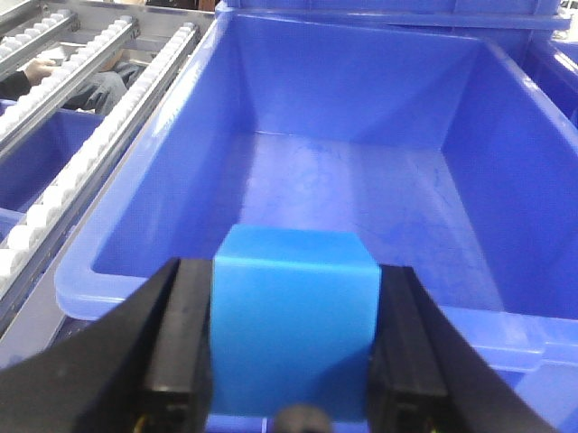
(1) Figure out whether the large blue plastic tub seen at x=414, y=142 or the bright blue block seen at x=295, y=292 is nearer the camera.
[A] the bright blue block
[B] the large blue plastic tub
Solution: A
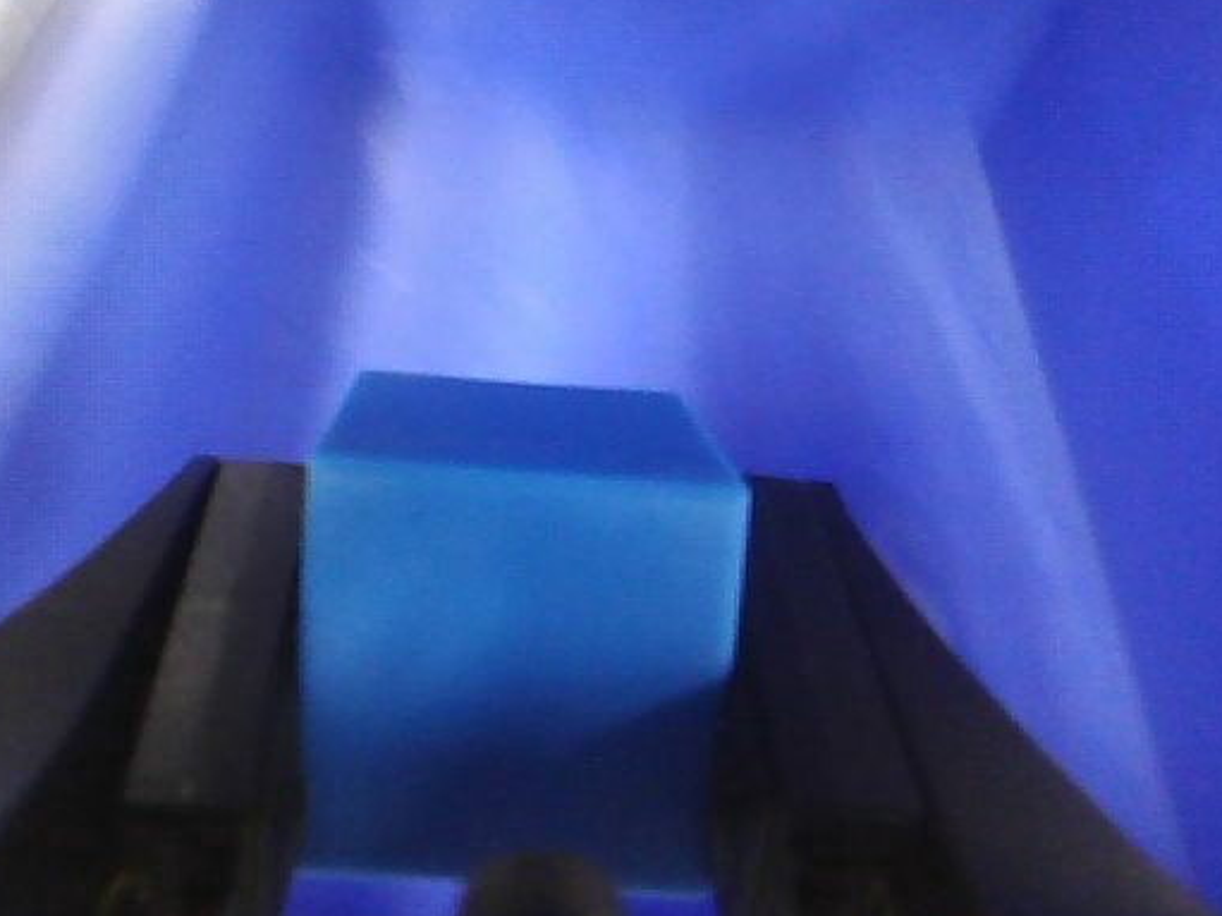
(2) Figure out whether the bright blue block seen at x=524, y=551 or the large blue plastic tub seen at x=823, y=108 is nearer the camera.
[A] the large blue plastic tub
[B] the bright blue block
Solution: B
